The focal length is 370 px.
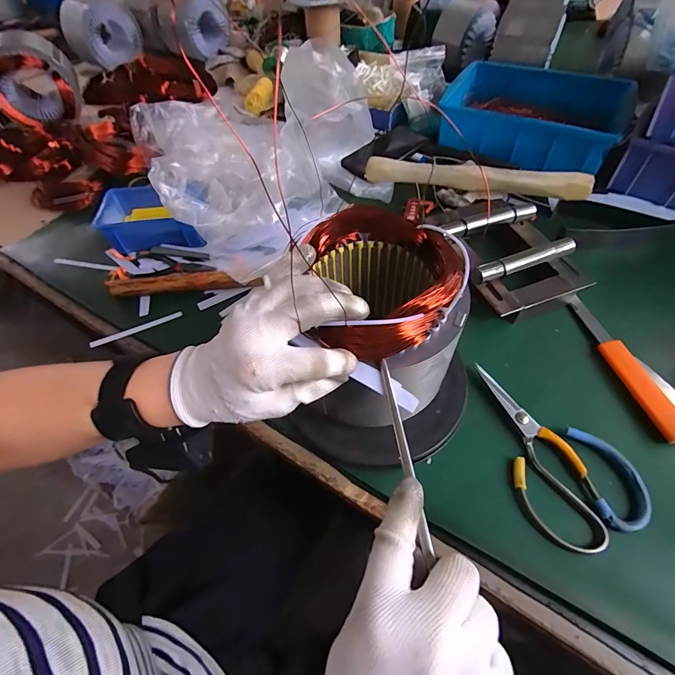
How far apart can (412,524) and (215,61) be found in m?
1.314

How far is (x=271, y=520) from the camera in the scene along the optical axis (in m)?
0.506

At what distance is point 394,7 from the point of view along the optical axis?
107.7 centimetres

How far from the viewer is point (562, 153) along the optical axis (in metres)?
0.618

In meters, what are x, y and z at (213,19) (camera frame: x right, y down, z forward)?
(-0.344, -0.880, 1.035)

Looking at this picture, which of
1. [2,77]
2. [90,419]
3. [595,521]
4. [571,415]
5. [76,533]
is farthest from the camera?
[76,533]

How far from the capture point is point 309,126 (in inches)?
23.96

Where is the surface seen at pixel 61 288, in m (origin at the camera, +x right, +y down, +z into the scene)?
(-0.407, -0.073, 0.550)

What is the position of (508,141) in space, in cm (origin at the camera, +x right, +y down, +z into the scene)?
(29.7, -34.1, 65.1)

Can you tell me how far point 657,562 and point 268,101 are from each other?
1.026 meters

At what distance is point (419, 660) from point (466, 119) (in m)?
0.759

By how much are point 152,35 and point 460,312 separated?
1.367 m

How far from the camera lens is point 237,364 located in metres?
0.223

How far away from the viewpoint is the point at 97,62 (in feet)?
3.626

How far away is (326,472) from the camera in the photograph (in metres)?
0.371

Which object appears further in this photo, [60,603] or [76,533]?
[76,533]

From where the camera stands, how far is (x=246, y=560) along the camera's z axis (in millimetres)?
461

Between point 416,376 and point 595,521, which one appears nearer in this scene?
point 416,376

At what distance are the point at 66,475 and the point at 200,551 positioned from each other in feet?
3.226

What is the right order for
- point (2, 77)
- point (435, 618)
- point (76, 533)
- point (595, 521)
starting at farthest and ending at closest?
point (76, 533) → point (2, 77) → point (595, 521) → point (435, 618)

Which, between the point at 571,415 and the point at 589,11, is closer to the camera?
the point at 571,415

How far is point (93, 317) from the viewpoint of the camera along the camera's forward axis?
512mm

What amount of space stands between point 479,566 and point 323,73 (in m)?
0.652
